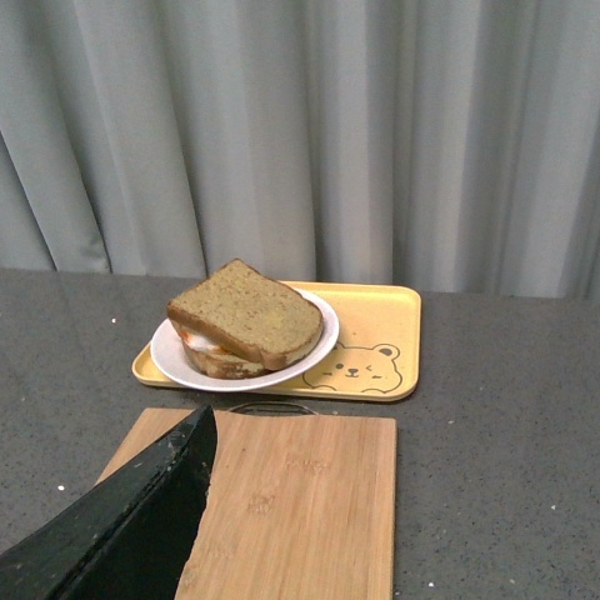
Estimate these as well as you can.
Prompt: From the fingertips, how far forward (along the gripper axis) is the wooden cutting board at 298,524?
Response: In the gripper's forward direction, the gap from the tips to the wooden cutting board measures 16.2 centimeters.

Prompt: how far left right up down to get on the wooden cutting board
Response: Aiming the tool tip at the wooden cutting board without moving forward requires 6.1 centimeters to the left and 25.5 centimeters down.

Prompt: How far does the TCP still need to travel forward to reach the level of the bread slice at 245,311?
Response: Counting only the direction the gripper points, the bread slice at 245,311 is ahead of the jaw tips by 37.1 centimeters.

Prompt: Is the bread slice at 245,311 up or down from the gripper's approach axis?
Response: In gripper coordinates, pointing straight at the bread slice at 245,311 requires the gripper to move down.

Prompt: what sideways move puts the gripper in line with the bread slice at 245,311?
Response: The horizontal offset in the image from the tool tip to the bread slice at 245,311 is 13.9 centimeters to the left.

